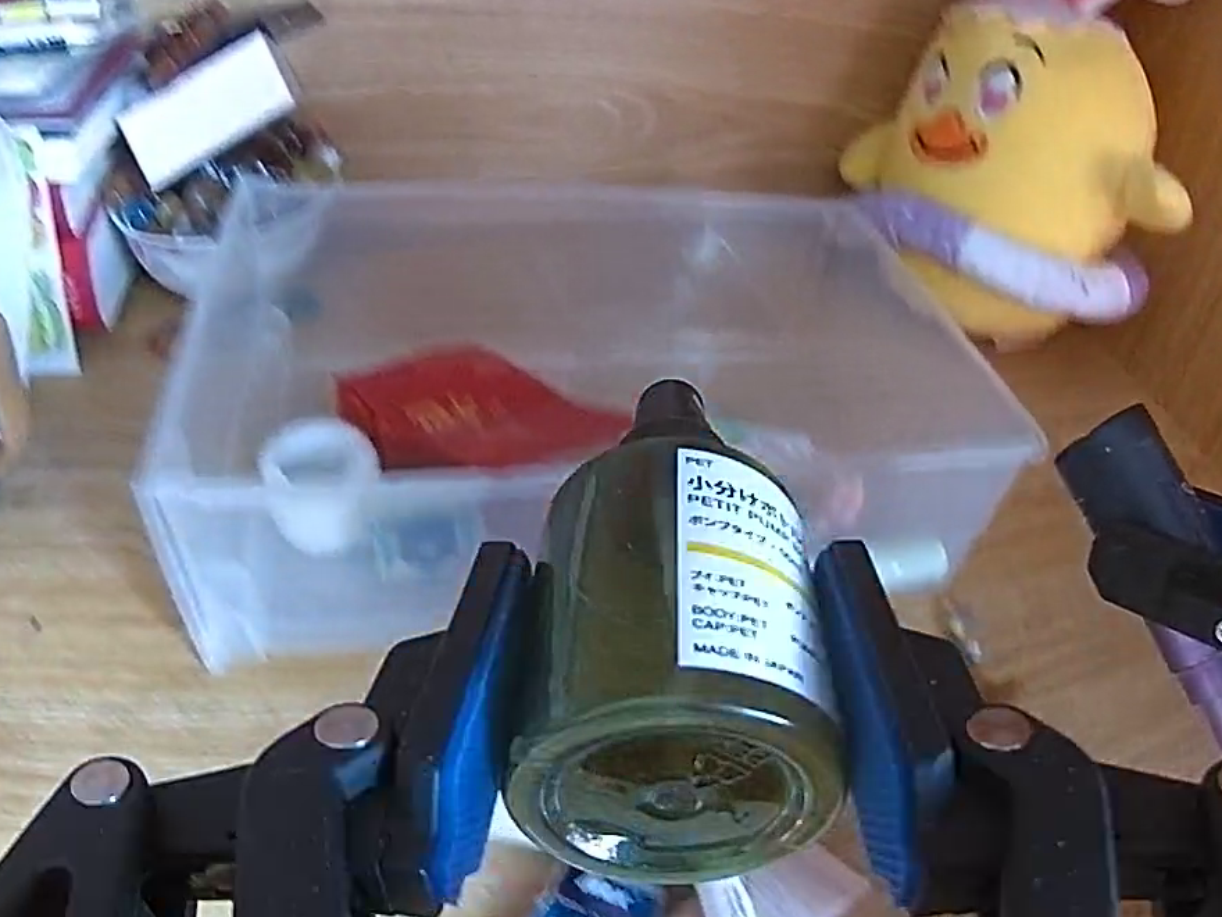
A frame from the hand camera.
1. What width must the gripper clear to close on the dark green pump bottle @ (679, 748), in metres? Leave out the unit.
0.035
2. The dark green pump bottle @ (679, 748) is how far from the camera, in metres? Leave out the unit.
0.086
